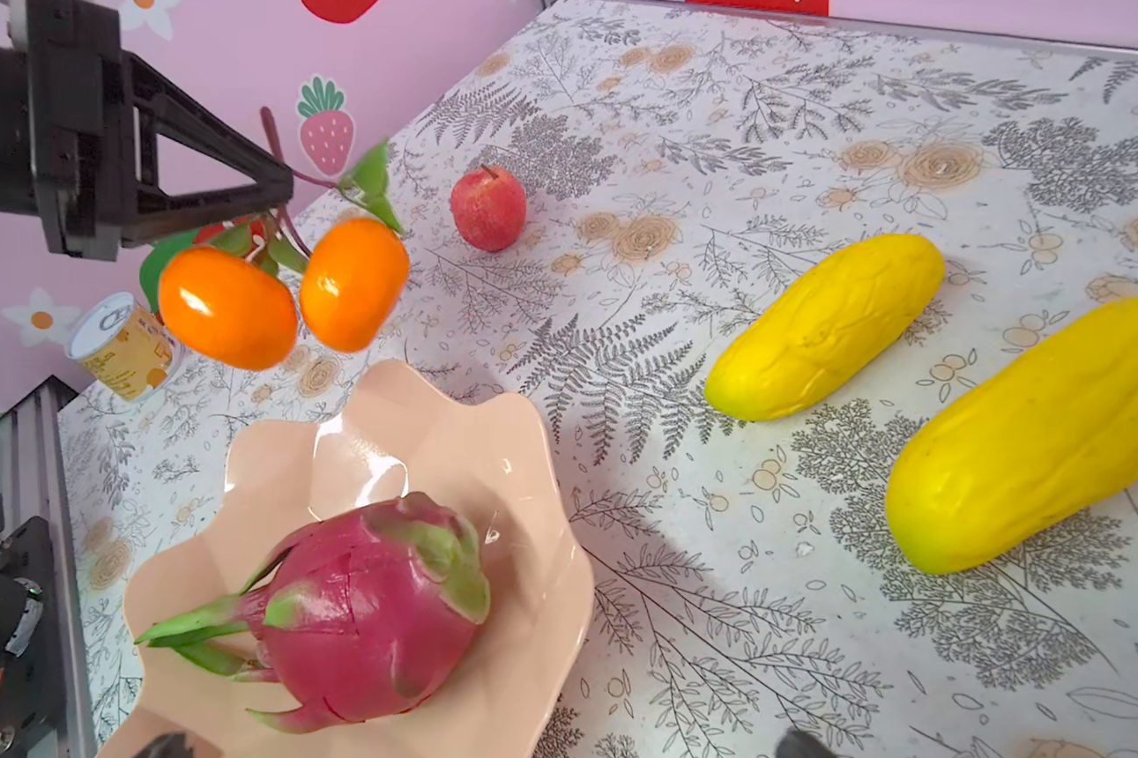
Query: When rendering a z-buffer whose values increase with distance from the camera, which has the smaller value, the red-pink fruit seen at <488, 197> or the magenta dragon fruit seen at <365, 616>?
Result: the magenta dragon fruit
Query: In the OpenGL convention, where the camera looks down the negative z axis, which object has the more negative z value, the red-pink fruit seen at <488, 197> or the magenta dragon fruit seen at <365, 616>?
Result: the red-pink fruit
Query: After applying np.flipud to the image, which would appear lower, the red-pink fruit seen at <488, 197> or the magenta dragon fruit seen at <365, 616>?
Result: the red-pink fruit
